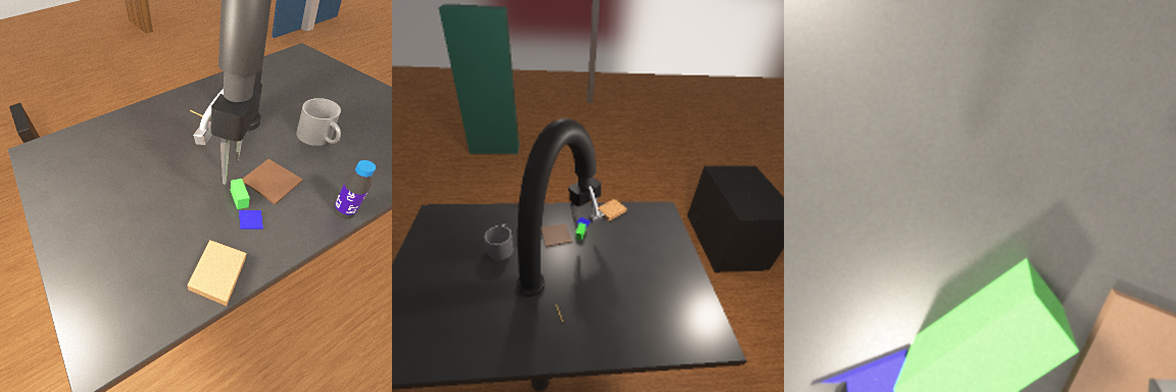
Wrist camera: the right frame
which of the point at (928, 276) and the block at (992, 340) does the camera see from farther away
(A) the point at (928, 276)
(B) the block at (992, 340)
A

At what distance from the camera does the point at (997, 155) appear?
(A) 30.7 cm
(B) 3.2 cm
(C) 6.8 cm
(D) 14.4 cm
D

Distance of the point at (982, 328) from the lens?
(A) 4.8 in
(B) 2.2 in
A

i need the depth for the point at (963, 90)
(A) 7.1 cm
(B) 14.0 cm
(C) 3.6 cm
B

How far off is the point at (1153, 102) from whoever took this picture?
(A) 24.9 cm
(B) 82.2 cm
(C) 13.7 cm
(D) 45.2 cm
C

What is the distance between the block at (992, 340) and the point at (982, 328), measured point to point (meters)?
0.005 m

